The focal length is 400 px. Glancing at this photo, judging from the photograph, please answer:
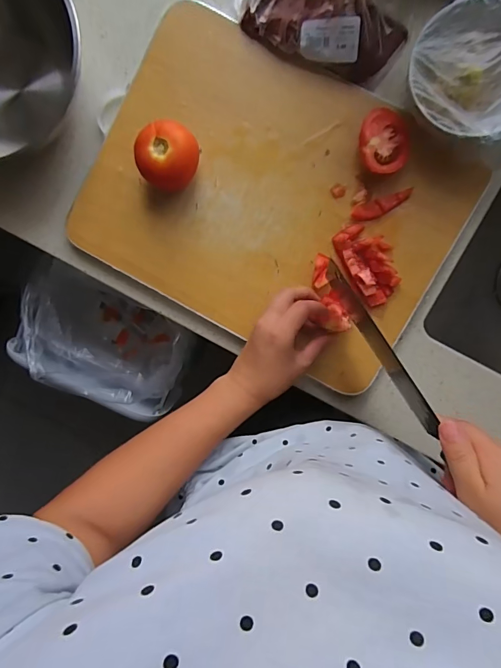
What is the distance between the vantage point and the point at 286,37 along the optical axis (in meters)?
0.417

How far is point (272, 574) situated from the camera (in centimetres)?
16.7

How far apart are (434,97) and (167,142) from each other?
0.263 m

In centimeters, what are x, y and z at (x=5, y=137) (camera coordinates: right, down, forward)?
(-29.0, -23.3, 47.6)

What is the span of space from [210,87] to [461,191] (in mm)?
296

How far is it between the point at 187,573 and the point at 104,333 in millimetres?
578

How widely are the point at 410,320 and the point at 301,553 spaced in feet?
1.099

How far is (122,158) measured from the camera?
458mm

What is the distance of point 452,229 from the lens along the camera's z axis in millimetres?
432

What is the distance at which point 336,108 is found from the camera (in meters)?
0.436

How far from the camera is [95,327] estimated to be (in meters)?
0.673

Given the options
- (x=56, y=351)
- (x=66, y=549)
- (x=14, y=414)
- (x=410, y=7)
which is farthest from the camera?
(x=14, y=414)

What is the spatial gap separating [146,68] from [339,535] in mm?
491

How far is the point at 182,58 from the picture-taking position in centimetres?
44.2

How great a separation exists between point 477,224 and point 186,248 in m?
0.323

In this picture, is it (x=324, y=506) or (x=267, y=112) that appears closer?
(x=324, y=506)

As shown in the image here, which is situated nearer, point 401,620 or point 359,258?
point 401,620

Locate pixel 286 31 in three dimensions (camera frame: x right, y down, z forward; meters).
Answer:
(0.037, -0.313, 0.415)

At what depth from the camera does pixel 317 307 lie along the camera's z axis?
0.396m

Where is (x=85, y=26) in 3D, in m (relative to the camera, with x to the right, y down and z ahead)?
(-0.188, -0.350, 0.457)

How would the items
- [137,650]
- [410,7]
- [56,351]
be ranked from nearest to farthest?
[137,650] → [410,7] → [56,351]

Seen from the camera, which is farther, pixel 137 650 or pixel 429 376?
pixel 429 376

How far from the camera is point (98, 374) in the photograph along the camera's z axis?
0.598 metres
